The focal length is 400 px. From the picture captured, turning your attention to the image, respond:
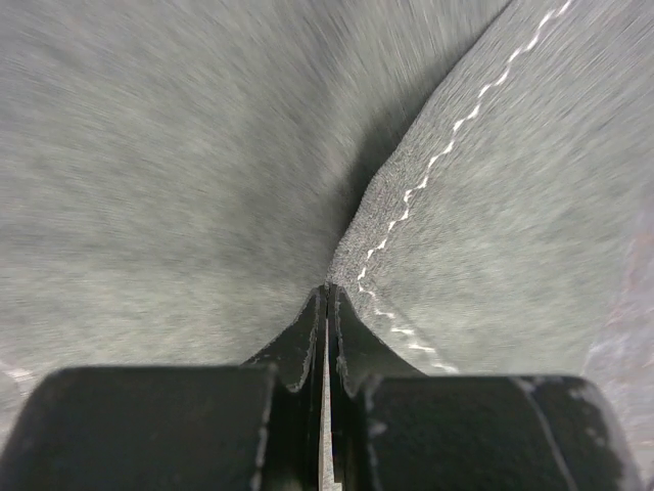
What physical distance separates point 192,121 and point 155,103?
15 millimetres

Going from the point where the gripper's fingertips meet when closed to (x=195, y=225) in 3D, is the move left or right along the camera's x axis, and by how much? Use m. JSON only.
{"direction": "left", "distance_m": 0.059}

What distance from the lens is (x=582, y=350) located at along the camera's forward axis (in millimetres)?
271

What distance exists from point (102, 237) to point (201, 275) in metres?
0.044

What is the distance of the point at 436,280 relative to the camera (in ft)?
0.726

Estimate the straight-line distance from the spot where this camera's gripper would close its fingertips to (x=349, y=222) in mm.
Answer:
57

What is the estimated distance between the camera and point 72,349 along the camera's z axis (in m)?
0.180

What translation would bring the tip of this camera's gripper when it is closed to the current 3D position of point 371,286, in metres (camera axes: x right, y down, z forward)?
(0.022, 0.002, 0.059)

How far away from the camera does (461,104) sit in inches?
7.59

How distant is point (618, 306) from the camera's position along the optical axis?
268 mm

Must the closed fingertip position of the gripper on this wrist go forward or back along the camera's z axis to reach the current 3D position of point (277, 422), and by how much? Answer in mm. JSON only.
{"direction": "back", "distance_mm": 107}

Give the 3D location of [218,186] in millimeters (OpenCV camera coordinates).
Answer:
(-50, -27, 176)

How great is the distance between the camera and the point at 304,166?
0.183 m

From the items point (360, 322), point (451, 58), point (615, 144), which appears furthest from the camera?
point (615, 144)

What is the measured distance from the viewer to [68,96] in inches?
5.98

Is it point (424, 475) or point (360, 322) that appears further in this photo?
point (360, 322)

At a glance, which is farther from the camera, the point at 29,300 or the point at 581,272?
the point at 581,272

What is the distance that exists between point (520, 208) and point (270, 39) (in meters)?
0.157

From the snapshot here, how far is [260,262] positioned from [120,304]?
0.065m

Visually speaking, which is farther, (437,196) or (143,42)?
(437,196)

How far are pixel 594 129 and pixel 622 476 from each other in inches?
9.48

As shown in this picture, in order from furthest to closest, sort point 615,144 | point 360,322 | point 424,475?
1. point 615,144
2. point 360,322
3. point 424,475

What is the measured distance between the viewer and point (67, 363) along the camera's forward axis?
7.14 inches

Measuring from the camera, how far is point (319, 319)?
0.111m

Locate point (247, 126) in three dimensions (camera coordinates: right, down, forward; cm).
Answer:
(-3.6, -5.2, 17.2)

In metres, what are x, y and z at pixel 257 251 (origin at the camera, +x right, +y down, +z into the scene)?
(-0.036, 0.002, 0.189)

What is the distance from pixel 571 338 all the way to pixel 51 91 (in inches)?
12.32
